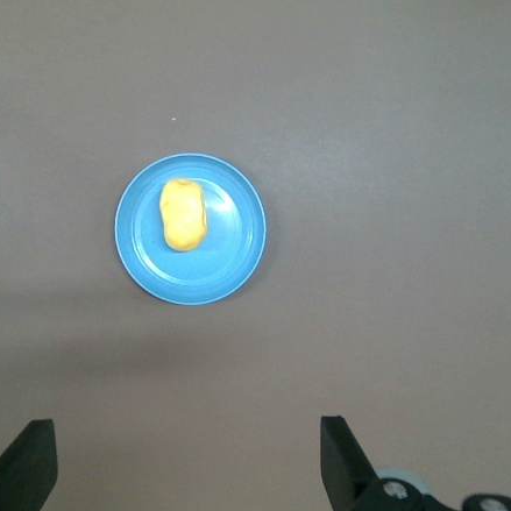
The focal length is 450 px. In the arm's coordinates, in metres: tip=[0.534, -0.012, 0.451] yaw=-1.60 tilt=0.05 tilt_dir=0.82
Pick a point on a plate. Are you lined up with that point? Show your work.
Plate: pixel (200, 276)
Going straight down, the gripper lands at: (219, 278)
Error right in the picture ≈ -0.024 m
Error up in the picture ≈ 0.003 m
Picture right, in the arm's axes = (cos(yaw), sin(yaw)) = (cos(-1.60), sin(-1.60)) = (-0.029, -1.000)
Picture up, in the arm's axes = (-sin(yaw), cos(yaw)) = (1.000, -0.029)
Move = error right × picture right + error up × picture up = -0.024 × (-0.029, -1.000) + 0.003 × (1.000, -0.029) = (0.004, 0.024) m
New position = tip + move = (0.534, -0.012) + (0.004, 0.024) = (0.538, 0.012) m
Distance to move = √(0.004² + 0.024²) = 0.024 m
Lined up (within 0.02 m)? 0.024 ≥ 0.02, so no
